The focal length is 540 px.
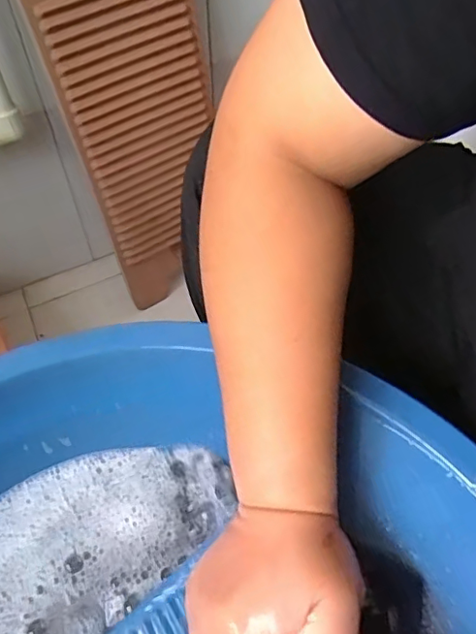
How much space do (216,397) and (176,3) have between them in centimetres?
49.1

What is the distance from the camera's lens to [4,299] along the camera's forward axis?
92.6 centimetres

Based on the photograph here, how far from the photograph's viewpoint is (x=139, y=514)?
394 millimetres

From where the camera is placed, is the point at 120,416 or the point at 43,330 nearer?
the point at 120,416

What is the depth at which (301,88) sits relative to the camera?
25.6 centimetres

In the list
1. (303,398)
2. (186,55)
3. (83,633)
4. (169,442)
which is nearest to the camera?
(303,398)

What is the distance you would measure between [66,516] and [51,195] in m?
0.591

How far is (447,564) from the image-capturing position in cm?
30.3

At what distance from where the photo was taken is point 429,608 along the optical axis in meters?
0.298

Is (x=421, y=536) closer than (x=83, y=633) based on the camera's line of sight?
Yes

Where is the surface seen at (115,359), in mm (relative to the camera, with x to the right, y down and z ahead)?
(-84, 28, 372)

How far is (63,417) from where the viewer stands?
1.286ft

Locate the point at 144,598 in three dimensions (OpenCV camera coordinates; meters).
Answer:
(-0.061, 0.181, 0.361)

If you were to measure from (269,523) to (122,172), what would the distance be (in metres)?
0.559

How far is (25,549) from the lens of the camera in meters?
0.381

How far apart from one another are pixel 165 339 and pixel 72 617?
189mm

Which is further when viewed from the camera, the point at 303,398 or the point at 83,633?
the point at 83,633

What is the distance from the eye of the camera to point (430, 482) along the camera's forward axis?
317 mm

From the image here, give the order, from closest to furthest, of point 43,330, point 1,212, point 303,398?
point 303,398
point 1,212
point 43,330

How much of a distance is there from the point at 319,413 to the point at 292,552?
0.067m

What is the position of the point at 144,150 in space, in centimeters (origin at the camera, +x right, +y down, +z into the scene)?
(-12.6, -22.6, 71.8)

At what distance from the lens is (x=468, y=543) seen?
0.302 m

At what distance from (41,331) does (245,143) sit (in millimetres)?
725
